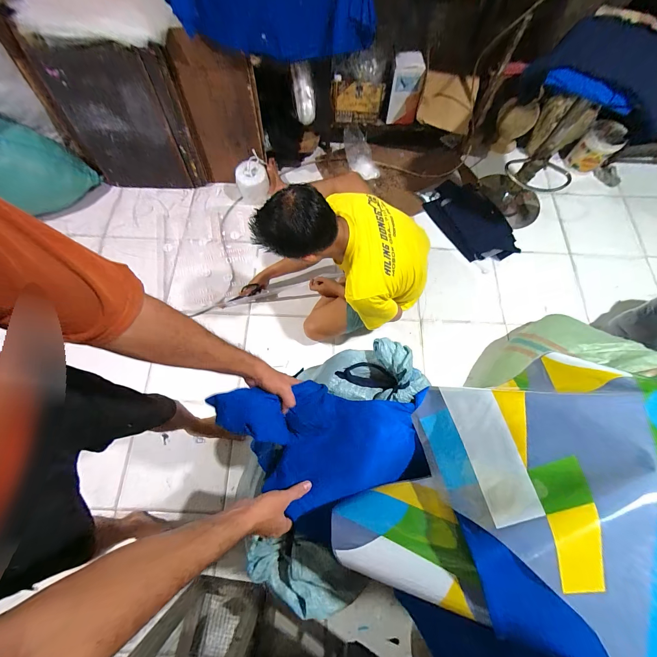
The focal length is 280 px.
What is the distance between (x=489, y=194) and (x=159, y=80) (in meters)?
1.675

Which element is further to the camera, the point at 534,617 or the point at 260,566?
the point at 260,566

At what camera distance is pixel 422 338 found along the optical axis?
1.325 m

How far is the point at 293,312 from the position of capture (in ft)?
4.353

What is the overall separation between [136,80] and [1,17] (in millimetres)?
468

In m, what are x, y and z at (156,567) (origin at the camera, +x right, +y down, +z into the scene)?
(-0.195, 0.272, 0.318)

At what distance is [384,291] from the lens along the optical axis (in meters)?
0.872

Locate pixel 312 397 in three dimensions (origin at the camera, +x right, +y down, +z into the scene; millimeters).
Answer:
(-33, 138, 560)

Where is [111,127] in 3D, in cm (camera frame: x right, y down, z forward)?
(-101.7, -94.2, 131.1)

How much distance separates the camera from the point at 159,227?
59.15 inches

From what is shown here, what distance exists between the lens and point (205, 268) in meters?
1.405

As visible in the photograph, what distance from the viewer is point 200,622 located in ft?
3.426

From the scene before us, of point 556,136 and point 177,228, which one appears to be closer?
point 556,136

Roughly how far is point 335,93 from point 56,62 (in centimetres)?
117.1

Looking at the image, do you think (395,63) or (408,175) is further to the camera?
(408,175)

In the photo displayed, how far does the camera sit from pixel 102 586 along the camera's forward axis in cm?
28.1

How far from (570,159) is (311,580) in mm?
2366

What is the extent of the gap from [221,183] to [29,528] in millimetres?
1577

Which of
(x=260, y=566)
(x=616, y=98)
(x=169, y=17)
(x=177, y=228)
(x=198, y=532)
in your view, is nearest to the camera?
(x=198, y=532)

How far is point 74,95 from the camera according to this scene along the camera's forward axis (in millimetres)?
1206

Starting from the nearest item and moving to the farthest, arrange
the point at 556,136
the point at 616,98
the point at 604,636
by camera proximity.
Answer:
the point at 604,636 → the point at 616,98 → the point at 556,136

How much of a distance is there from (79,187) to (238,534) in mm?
1825

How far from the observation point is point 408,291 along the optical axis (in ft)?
3.481
